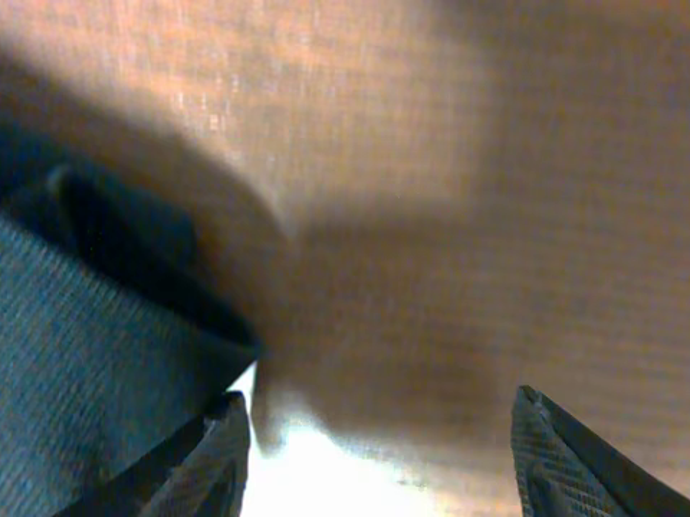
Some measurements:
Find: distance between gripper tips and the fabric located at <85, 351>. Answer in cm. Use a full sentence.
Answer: Measured from the fingertips, the fabric located at <85, 351> is 5.9 centimeters away.
